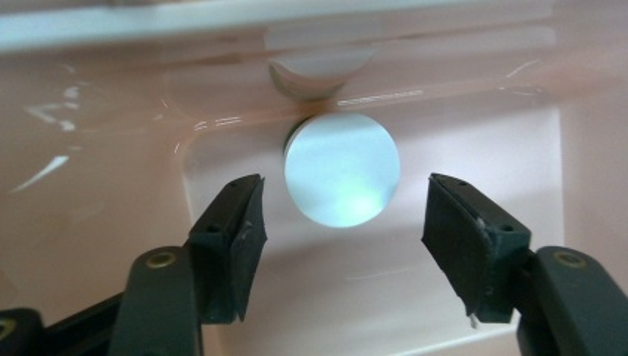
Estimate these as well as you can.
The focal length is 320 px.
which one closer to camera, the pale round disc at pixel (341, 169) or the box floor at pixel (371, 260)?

the pale round disc

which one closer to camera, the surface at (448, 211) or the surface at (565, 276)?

the surface at (565, 276)

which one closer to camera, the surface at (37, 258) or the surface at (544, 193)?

the surface at (37, 258)

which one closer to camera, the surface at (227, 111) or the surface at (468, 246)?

the surface at (468, 246)

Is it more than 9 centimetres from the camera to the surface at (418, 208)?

yes

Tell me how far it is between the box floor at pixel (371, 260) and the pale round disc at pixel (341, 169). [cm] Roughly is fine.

8 centimetres

